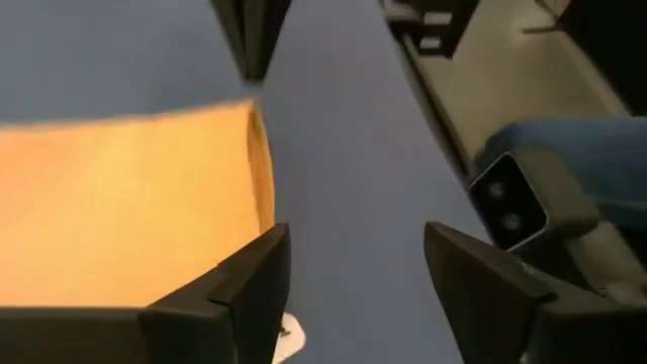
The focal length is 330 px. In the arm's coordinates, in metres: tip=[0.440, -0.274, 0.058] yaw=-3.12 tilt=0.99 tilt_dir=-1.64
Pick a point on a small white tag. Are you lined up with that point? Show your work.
Small white tag: pixel (290, 342)
Going straight down, the gripper lands at: (329, 299)
Error right in the image ≈ -0.017 m
Error up in the image ≈ -0.020 m
Image right, in the arm's axes = (cos(yaw), sin(yaw)) = (cos(-3.12), sin(-3.12)) = (-1.000, -0.022)
Image up, in the arm's axes = (-sin(yaw), cos(yaw)) = (0.022, -1.000)
Move = error right × image right + error up × image up = -0.017 × (-1.000, -0.022) + (-0.020) × (0.022, -1.000) = (0.017, 0.020) m
New position = tip + move = (0.440, -0.274) + (0.017, 0.020) = (0.457, -0.254) m
Length of the move = √(0.017² + 0.020²) = 0.026 m
Lined up (within 0.02 m)? 0.026 ≥ 0.02, so no
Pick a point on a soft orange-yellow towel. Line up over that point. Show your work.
Soft orange-yellow towel: pixel (137, 192)
Going straight down, the gripper lands at: (329, 299)
Error right in the image ≈ -0.106 m
Error up in the image ≈ 0.052 m
Image right, in the arm's axes = (cos(yaw), sin(yaw)) = (cos(-3.12), sin(-3.12)) = (-1.000, -0.022)
Image up, in the arm's axes = (-sin(yaw), cos(yaw)) = (0.022, -1.000)
Move = error right × image right + error up × image up = -0.106 × (-1.000, -0.022) + 0.052 × (0.022, -1.000) = (0.107, -0.050) m
New position = tip + move = (0.440, -0.274) + (0.107, -0.050) = (0.547, -0.324) m
Length of the move = √(0.107² + (-0.050)²) = 0.118 m
Lined up before the move (within 0.02 m)? 0.118 ≥ 0.02, so no
